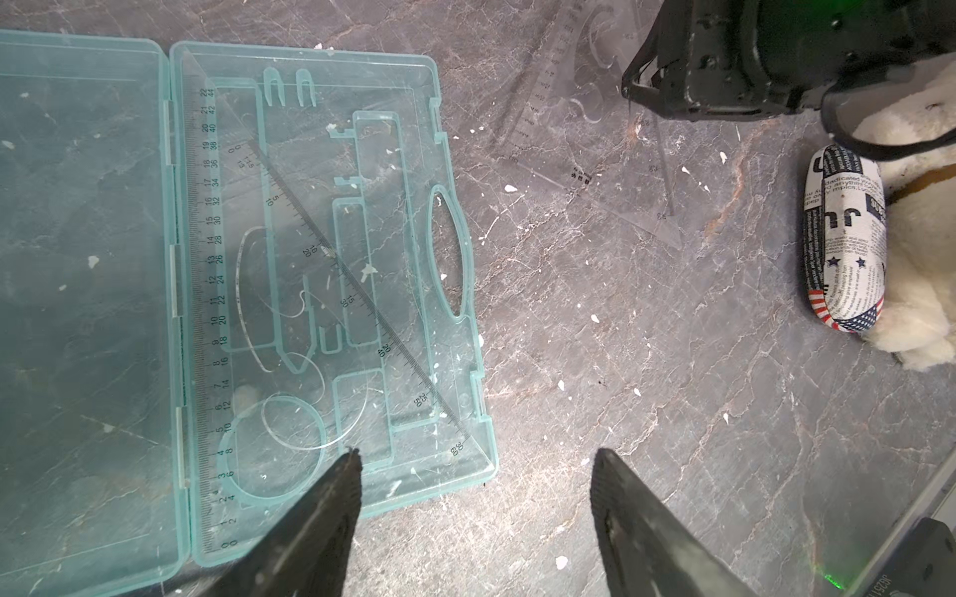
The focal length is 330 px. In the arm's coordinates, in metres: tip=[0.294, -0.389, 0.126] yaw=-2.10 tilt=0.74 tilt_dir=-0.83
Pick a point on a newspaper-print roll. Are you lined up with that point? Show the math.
Newspaper-print roll: at (844, 206)
Where the gripper would land if lowered vertically: (430, 422)
Offset right in the picture ~ 0.327 m
Offset up in the picture ~ 0.148 m
Picture right, in the arm's axes = (cos(yaw), sin(yaw)) = (cos(-2.10), sin(-2.10)) = (-0.505, -0.863)
Picture up, in the arm's axes = (-sin(yaw), cos(yaw)) = (0.863, -0.505)
Move = offset right * picture right + offset up * picture up = 0.327 * (-0.505, -0.863) + 0.148 * (0.863, -0.505) = (-0.037, -0.357) m
Goal = tip + move = (0.294, -0.389) + (-0.037, -0.357) = (0.257, -0.746) m
Distance to move = sqrt((-0.037)**2 + (-0.357)**2) = 0.359 m
Lined up (within 0.02 m)? 0.359 >= 0.02, so no
